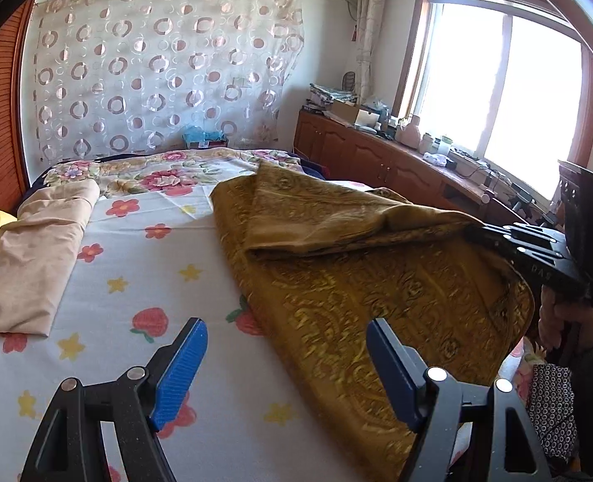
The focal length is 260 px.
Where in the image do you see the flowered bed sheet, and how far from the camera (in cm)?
(139, 244), 25.1 cm

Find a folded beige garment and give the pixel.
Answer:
(35,264)

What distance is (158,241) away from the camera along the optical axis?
0.261m

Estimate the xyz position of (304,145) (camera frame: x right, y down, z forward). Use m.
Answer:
(0.071, -0.818, 2.087)

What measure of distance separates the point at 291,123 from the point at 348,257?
2.119 m

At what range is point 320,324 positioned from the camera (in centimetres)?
18.2

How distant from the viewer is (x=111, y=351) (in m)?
0.146

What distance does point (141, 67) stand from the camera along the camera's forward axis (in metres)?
1.227

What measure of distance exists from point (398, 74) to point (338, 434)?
2.123 metres

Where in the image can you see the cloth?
[375,310]

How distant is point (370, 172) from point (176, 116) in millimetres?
1433

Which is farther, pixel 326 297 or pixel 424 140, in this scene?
pixel 424 140

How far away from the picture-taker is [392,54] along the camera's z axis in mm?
1511

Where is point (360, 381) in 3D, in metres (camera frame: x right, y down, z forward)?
(0.044, 0.092, 0.149)

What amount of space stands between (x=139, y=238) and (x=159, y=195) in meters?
0.111

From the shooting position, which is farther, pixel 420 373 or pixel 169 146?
pixel 169 146

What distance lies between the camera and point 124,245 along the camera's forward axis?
0.243m

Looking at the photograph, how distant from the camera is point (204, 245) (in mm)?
272

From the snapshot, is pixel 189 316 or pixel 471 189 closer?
pixel 189 316

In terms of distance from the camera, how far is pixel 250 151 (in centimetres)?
140.1
